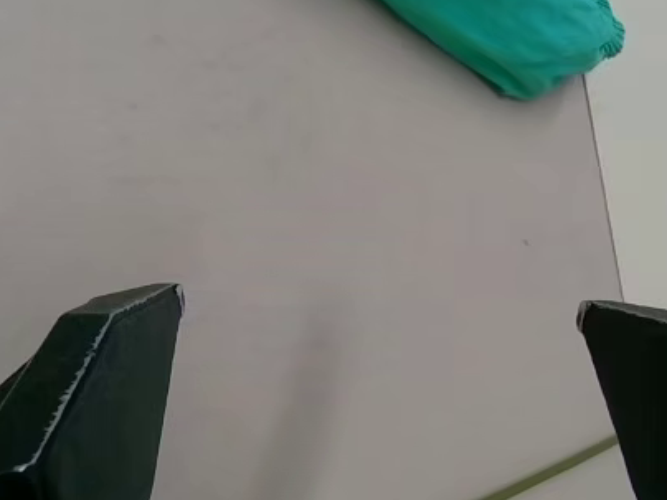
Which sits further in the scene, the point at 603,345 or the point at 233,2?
the point at 233,2

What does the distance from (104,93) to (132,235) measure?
38 millimetres

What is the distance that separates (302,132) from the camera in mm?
214

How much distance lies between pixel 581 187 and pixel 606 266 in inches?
1.63

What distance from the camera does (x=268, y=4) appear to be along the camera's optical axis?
213 mm

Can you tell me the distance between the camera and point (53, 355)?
68 millimetres

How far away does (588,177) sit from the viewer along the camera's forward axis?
0.328 metres

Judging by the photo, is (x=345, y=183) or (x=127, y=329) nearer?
(x=127, y=329)

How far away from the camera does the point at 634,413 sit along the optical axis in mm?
88

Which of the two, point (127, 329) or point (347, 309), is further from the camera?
point (347, 309)

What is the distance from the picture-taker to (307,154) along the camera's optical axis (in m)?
0.214

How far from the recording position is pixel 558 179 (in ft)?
1.016

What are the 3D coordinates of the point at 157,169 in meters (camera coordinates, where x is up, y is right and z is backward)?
(0.022, -0.047, -0.178)

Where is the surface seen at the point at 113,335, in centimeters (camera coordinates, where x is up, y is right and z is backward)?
(-1.0, -2.5, -7.3)

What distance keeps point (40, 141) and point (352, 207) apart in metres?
0.100

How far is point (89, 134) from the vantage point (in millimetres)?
167

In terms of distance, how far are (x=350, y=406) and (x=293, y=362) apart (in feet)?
0.085

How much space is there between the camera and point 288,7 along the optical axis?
219mm

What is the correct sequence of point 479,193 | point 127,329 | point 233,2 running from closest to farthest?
point 127,329 < point 233,2 < point 479,193

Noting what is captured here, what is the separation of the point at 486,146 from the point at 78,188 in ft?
0.574

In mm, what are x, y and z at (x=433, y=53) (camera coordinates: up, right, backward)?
(80, 41, -269)

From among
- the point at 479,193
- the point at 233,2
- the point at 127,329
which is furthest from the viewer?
the point at 479,193
